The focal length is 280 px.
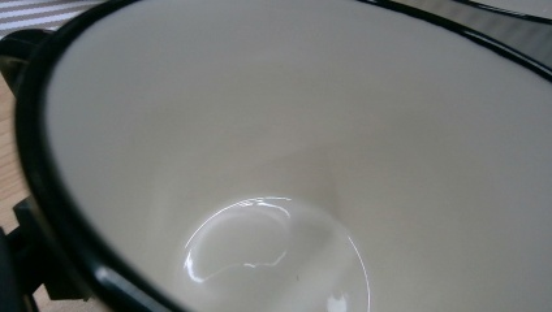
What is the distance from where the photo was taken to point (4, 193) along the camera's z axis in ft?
0.412

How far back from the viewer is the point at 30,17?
0.796 feet

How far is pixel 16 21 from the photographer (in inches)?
9.19

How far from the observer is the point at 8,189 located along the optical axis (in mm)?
127
